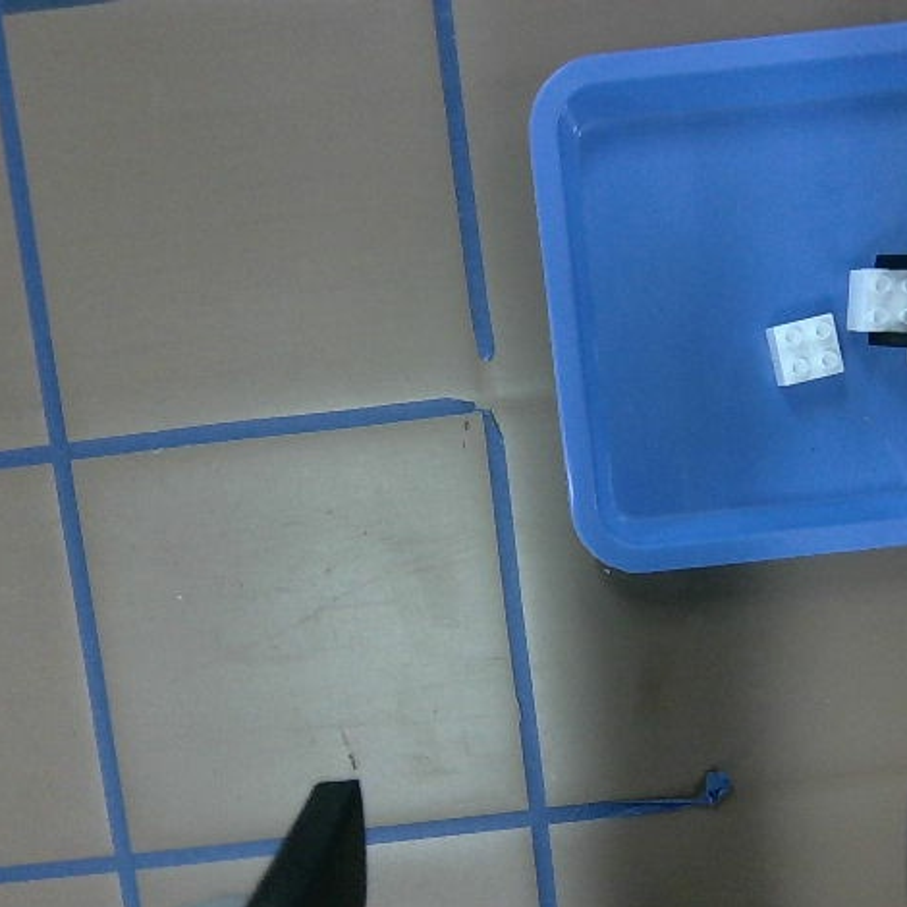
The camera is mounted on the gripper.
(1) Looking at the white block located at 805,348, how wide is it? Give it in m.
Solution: 0.04m
